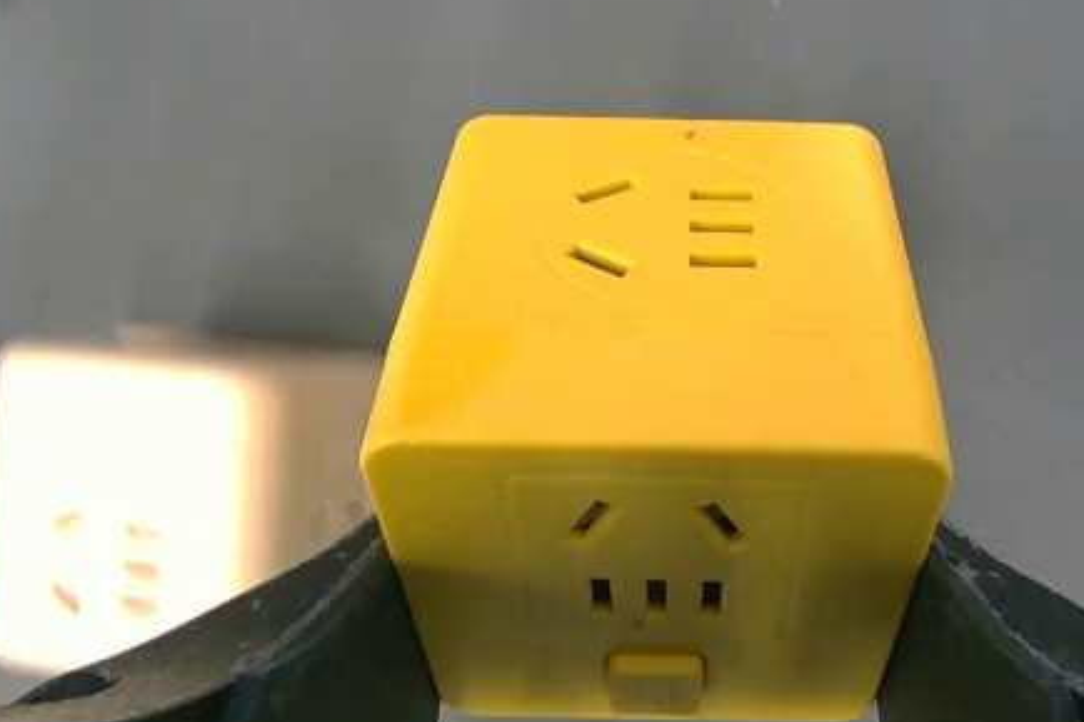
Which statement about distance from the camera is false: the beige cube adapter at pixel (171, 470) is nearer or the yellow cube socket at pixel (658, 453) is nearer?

The beige cube adapter is nearer.

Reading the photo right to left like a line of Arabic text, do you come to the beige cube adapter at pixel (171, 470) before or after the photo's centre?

After.

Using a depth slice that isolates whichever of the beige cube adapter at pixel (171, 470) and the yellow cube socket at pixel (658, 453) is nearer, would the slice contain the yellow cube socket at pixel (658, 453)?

Yes.

